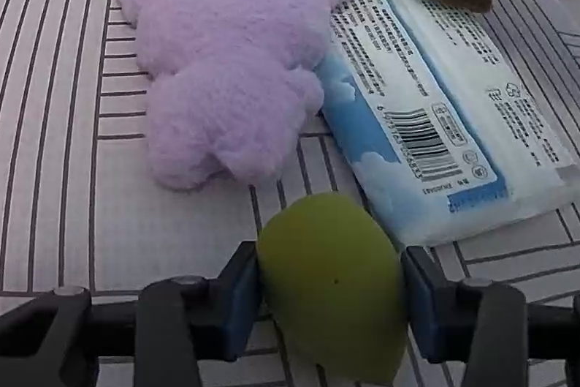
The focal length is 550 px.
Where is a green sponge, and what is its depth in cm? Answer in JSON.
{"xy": [334, 280], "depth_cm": 13.1}
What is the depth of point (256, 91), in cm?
17.9
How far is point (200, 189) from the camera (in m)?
0.185
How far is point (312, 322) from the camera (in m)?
0.132
